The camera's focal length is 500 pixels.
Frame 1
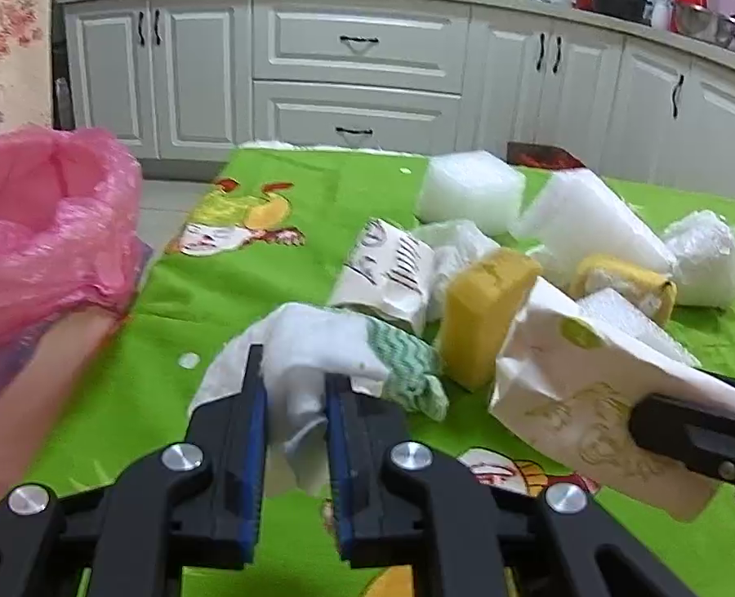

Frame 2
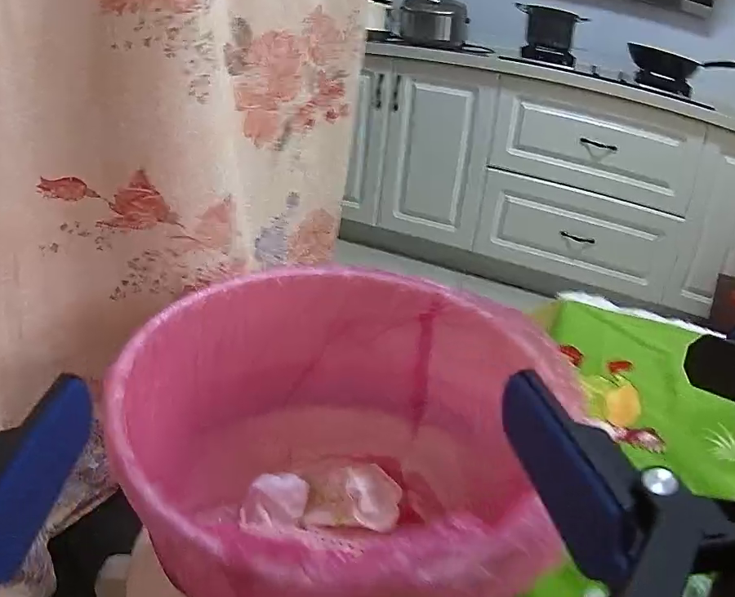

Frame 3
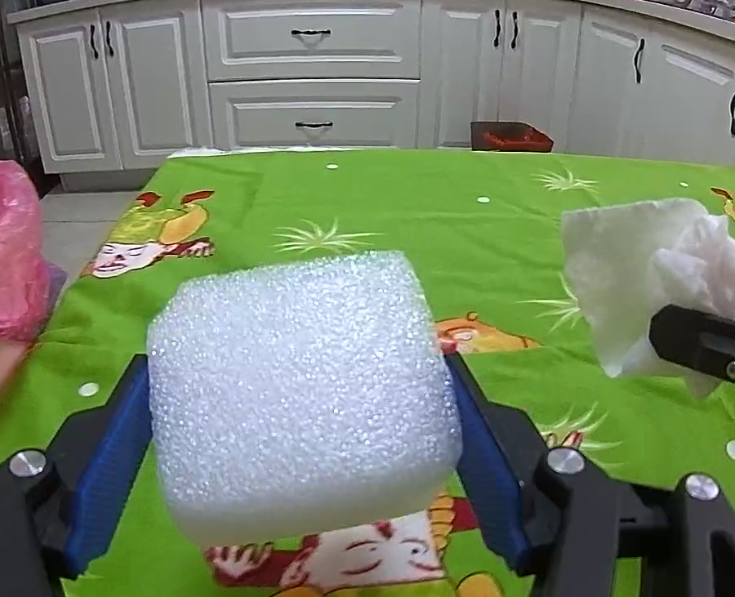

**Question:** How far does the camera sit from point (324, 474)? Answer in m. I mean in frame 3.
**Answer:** Close to 0.10 m.

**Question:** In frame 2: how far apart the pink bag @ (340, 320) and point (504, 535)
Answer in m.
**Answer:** Straight line: 0.23 m.

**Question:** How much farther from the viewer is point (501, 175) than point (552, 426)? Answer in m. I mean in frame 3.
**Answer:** It's 0.24 m deeper.

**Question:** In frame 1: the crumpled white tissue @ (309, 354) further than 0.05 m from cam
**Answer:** Yes.

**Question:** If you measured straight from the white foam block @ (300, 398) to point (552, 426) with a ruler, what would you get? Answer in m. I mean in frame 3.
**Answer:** I get 0.17 m.

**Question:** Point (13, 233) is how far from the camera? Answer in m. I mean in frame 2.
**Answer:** 0.25 m.

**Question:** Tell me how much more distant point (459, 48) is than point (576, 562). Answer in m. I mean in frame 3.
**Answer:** The gap is 1.48 m.

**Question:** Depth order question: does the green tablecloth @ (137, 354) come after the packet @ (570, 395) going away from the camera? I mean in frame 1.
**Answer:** Yes.

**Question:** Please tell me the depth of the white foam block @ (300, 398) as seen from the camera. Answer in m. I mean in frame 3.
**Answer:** 0.11 m, roughly.

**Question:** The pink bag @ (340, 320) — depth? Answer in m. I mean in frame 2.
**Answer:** Roughly 0.36 m from the viewpoint.

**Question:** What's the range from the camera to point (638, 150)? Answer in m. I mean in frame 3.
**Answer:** The depth is 1.29 m.

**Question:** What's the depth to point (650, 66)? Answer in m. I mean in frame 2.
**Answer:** Looks like 1.49 m.

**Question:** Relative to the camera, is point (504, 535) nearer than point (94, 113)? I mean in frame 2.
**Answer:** Yes.

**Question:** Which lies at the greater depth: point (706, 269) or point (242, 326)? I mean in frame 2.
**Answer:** It's point (706, 269).

